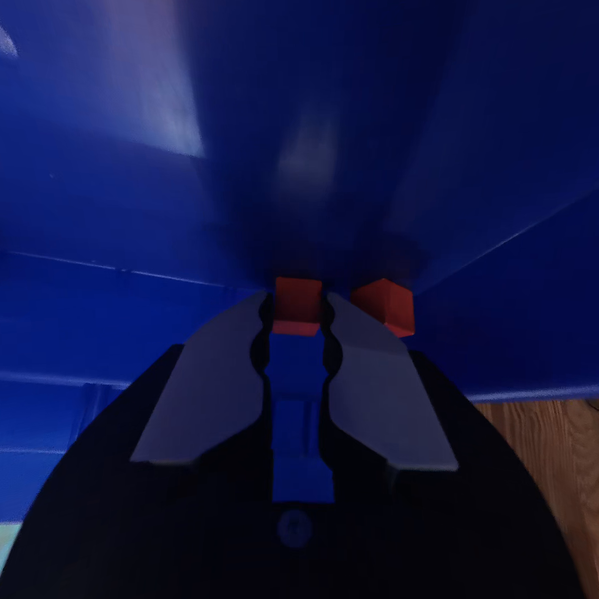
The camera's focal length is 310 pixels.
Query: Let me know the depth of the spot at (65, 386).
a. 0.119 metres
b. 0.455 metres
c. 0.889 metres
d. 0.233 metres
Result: a
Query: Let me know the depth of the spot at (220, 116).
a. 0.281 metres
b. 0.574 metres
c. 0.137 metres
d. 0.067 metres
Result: d
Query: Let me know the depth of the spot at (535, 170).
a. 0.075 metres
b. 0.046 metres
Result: a
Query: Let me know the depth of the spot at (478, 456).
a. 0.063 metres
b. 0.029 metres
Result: a
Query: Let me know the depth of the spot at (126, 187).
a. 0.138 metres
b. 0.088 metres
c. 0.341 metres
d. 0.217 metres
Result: b
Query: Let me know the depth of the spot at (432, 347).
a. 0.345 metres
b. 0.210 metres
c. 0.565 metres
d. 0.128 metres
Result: d
